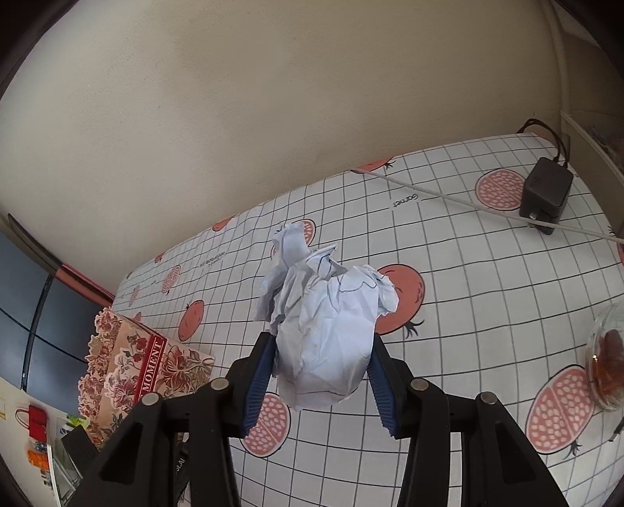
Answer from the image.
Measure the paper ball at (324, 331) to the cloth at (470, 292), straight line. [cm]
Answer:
13.8 cm
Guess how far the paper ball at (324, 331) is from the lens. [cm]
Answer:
9.1 cm
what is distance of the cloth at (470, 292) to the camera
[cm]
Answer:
16.0 cm
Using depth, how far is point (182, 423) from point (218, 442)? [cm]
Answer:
2.3 cm
